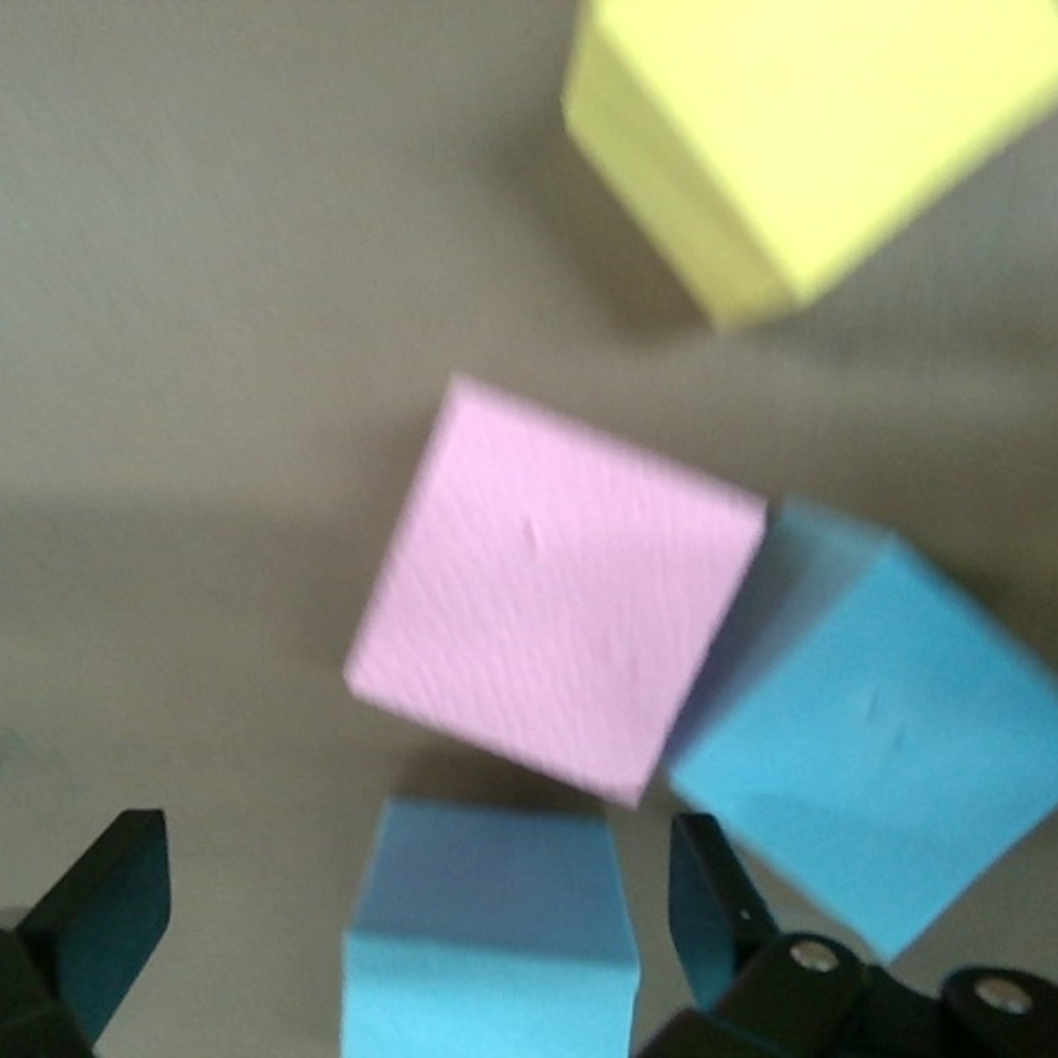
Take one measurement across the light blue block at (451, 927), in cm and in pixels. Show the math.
Real span ~ 6.1 cm
Opposite edges: (349, 927), (631, 927)
Apparent span = 631 - 349 = 282 px
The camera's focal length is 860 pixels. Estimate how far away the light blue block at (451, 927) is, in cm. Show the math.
Depth = focal length * real span / apparent span = 860 * 6.1 / 282 = 18.6 cm
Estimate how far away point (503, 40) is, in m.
0.200
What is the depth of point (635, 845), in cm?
23.0
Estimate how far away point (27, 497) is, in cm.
22.1
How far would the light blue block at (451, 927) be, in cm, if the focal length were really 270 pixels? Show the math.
Depth = focal length * real span / apparent span = 270 * 6.1 / 282 = 5.8 cm
